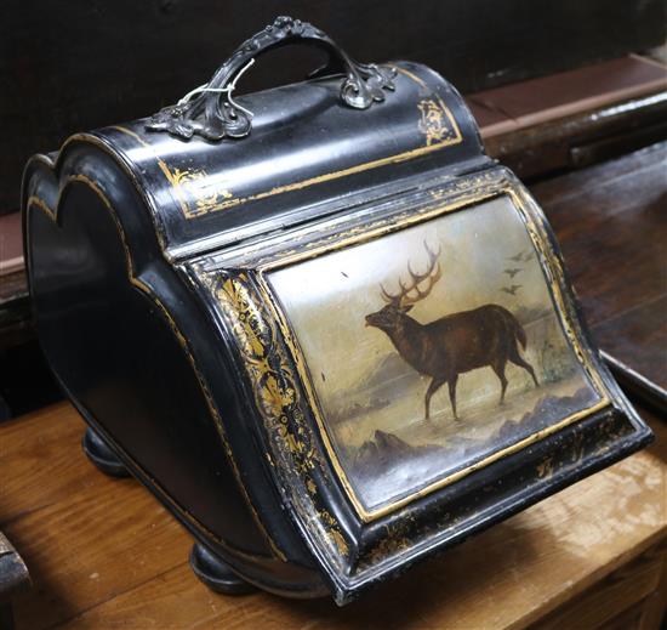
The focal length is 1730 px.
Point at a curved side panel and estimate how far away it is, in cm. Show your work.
Location: (136, 358)
Opposite edges: (38, 165), (267, 588)
Span in the image = √((267 − 38)² + (588 − 165)²) = 481 px
True span ≈ 42.6 cm
Distance = focal length × true span ÷ span in the image = 1730 × 42.6 ÷ 481 = 153.2 cm
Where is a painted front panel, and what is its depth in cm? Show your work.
Location: (433, 350)
Opposite edges: (319, 415), (549, 284)
Span in the image = √((549 − 319)² + (415 − 284)²) = 265 px
True span ≈ 23.3 cm
Distance = focal length × true span ÷ span in the image = 1730 × 23.3 ÷ 265 = 152.1 cm
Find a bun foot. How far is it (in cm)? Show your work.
Location: (217, 573)
Opposite edges: (191, 552), (245, 594)
Span in the image = √((245 − 191)² + (594 − 552)²) = 68 px
True span ≈ 6.3 cm
Distance = focal length × true span ÷ span in the image = 1730 × 6.3 ÷ 68 = 160.3 cm
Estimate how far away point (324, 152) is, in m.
1.550
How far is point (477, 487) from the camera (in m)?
1.498
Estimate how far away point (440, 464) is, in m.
1.491
